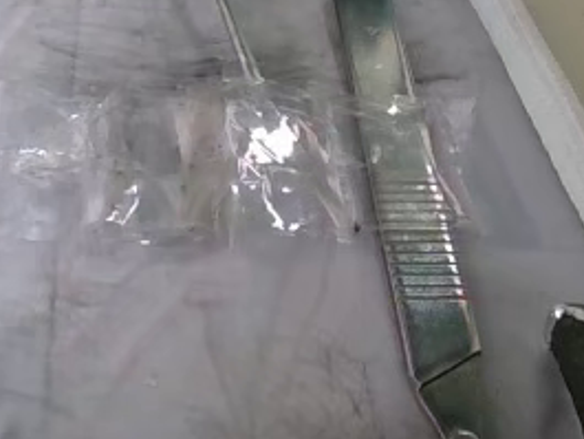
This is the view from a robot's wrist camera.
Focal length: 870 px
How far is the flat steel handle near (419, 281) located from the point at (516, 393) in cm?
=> 1.8 centimeters
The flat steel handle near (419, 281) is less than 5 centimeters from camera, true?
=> no
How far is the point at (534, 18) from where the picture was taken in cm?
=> 17.1 centimeters
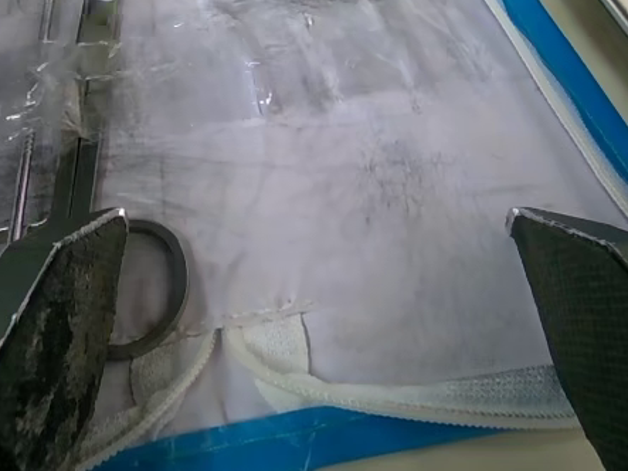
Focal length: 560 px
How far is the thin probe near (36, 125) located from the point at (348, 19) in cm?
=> 7.8 centimeters
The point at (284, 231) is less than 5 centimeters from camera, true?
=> no
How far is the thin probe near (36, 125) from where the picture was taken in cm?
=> 11.0 centimeters
